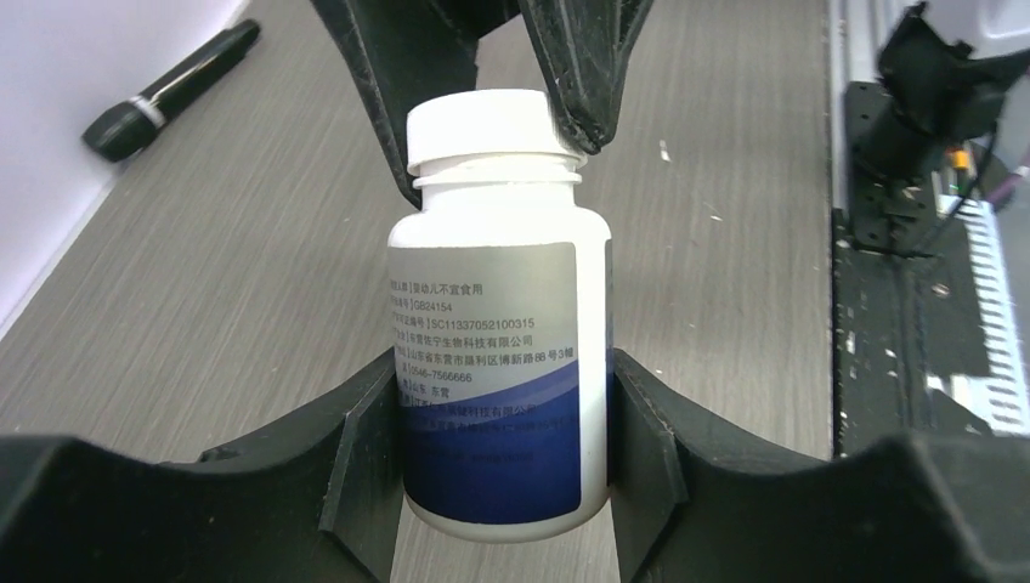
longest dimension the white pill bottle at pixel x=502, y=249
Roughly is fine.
Approx. 9 cm.
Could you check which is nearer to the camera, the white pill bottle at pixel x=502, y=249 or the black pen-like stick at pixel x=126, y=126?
The white pill bottle.
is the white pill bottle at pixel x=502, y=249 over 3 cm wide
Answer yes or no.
Yes.
